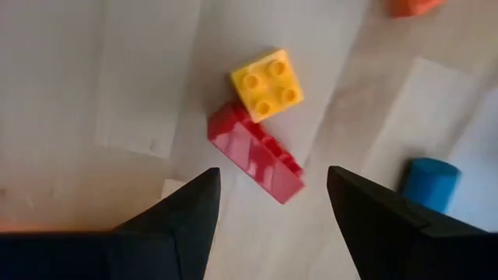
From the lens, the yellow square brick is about 5.5 inches away.
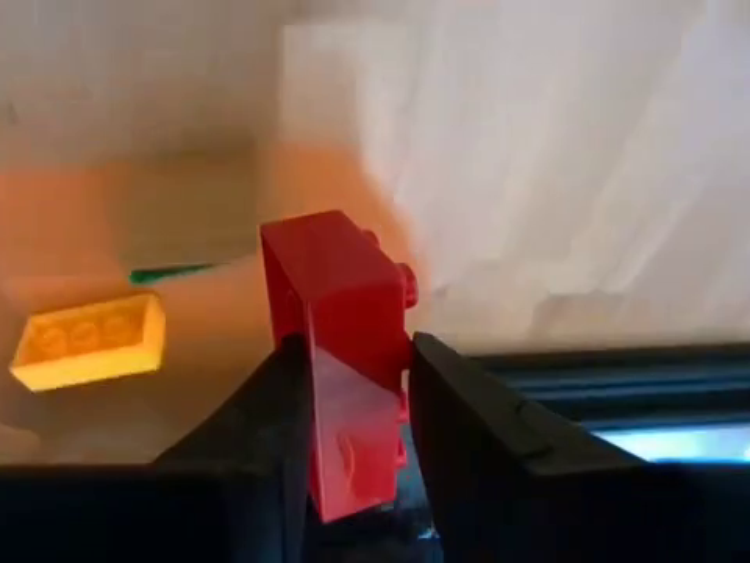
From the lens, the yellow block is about 8.9 inches away.
